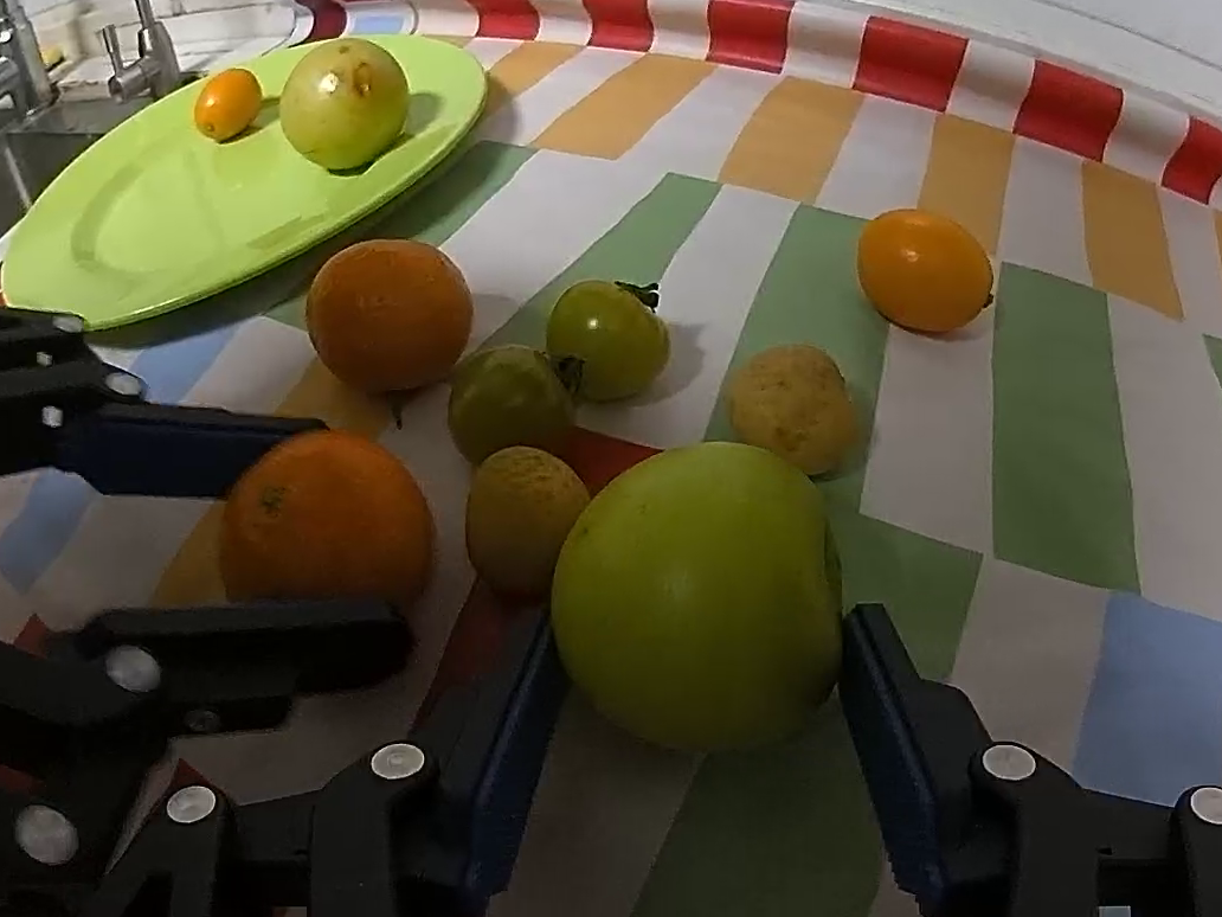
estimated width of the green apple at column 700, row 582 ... 4.3 cm
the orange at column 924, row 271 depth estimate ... 18.2 cm
